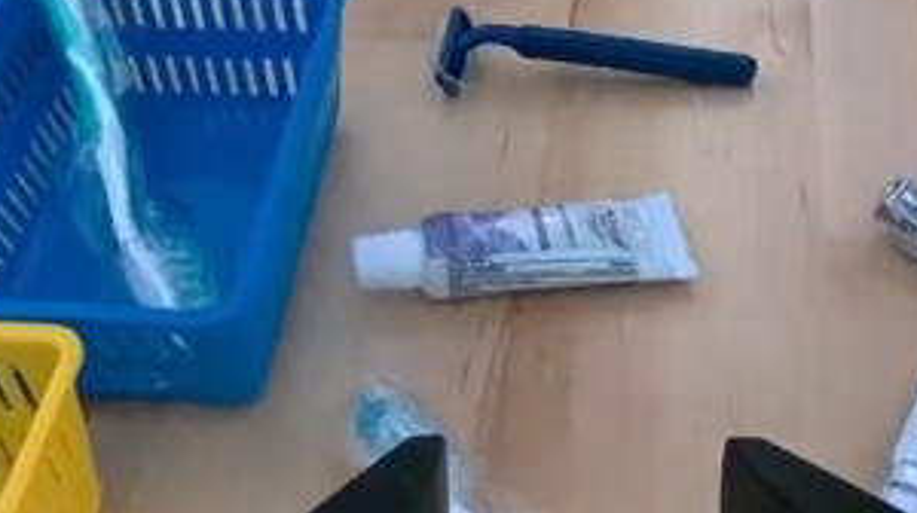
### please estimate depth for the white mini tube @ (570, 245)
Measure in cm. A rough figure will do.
29 cm, roughly.

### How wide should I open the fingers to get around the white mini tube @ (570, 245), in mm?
Close to 25 mm.

